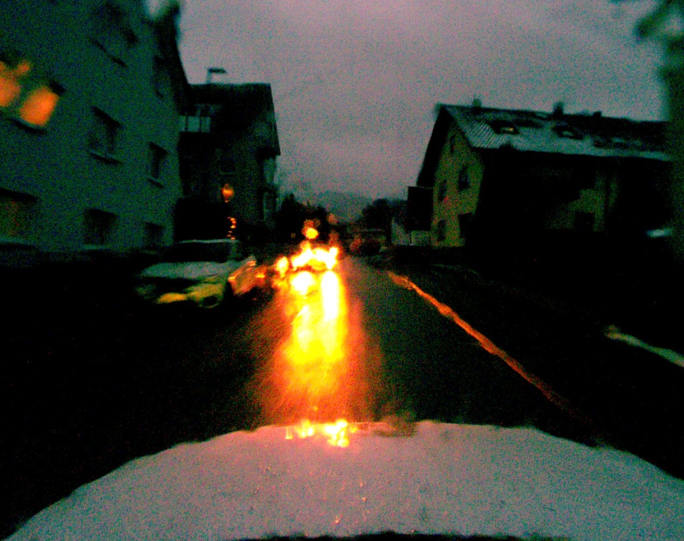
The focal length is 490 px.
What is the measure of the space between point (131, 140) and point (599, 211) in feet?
82.3

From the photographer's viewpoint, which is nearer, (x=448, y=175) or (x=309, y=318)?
(x=309, y=318)

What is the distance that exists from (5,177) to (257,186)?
96.3 ft

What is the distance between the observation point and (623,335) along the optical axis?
283 inches

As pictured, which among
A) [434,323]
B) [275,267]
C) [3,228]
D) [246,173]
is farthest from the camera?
[246,173]

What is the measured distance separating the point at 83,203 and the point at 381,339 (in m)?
8.91

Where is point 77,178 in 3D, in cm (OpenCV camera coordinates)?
(-641, -222, 1227)

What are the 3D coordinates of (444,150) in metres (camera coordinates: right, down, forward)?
(7.28, -8.32, 33.58)

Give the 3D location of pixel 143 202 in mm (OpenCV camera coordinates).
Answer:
(-6260, -2146, 15867)

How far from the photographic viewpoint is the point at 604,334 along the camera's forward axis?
7478 millimetres

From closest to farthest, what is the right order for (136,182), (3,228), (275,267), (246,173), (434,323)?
(434,323) → (3,228) → (136,182) → (275,267) → (246,173)

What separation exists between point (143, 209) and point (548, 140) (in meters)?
23.1

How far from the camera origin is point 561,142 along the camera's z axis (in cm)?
2804

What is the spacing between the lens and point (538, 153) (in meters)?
27.3

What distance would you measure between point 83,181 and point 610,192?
27.1m

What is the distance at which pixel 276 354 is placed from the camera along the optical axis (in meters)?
7.01

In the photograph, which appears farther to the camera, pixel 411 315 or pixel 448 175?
pixel 448 175

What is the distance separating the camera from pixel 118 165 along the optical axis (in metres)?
14.2

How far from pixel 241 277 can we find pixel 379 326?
381 cm

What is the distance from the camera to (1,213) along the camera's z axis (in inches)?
396

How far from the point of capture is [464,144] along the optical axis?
2976 centimetres

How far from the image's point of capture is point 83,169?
12480 millimetres

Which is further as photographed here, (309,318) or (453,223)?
(453,223)
